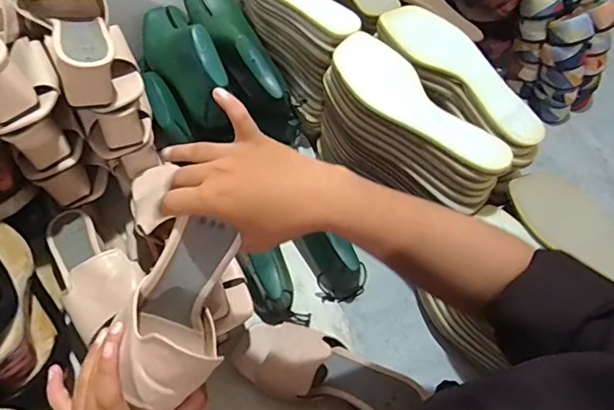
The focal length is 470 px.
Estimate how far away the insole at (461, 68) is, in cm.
56.7
